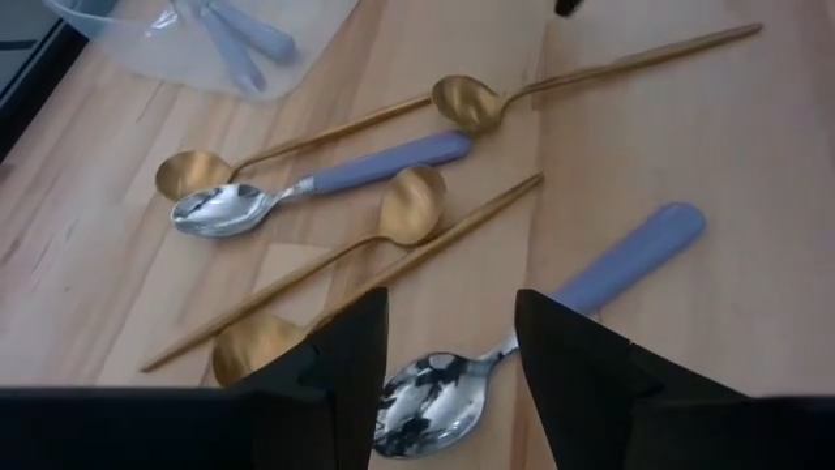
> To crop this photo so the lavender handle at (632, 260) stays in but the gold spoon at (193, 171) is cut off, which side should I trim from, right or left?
left
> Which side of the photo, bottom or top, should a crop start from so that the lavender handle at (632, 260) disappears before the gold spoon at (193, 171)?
bottom
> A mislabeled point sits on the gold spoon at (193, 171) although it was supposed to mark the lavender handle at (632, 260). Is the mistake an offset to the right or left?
left
